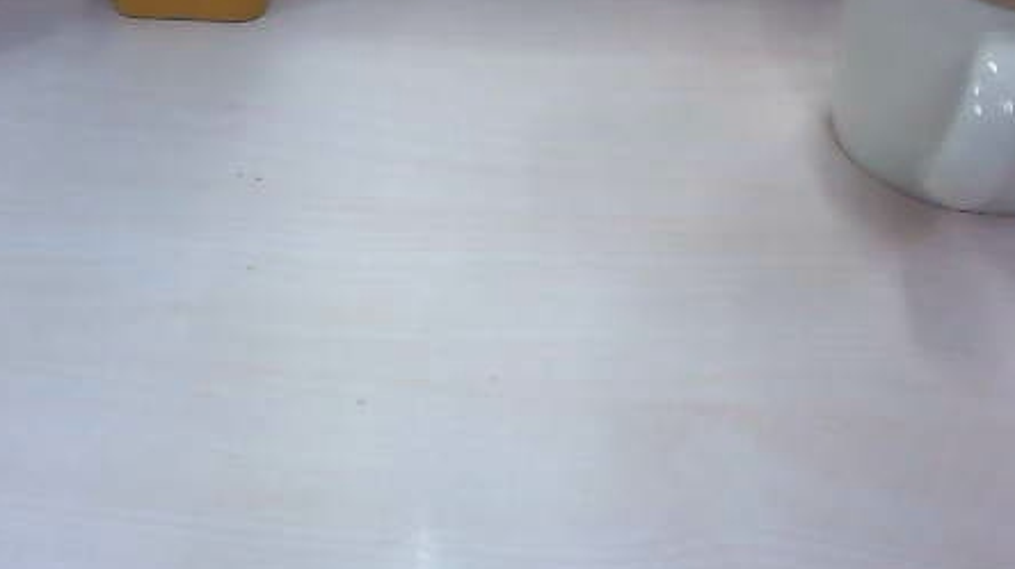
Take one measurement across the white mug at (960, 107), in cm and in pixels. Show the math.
True size ≈ 6.0 cm
Edges: (924, 197), (1000, 8)
Size in the image = √((1000 - 924)² + (197 - 8)²) = 204 px
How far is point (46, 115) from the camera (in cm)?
35.0
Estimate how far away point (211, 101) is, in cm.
35.9
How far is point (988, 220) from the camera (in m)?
0.324
